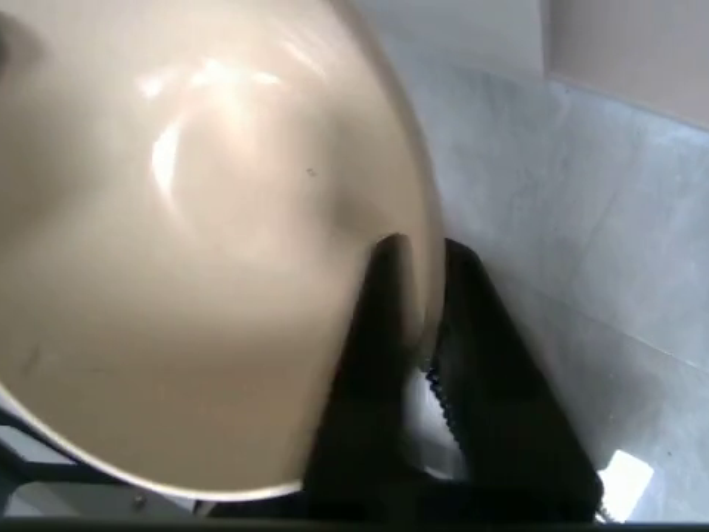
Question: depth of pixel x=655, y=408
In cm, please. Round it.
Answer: 60

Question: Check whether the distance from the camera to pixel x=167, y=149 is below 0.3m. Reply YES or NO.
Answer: YES.

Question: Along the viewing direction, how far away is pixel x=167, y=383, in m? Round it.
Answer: 0.17

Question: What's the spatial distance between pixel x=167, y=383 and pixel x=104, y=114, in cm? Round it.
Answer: 9

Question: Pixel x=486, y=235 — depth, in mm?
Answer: 676

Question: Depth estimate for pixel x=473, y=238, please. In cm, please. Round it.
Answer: 68

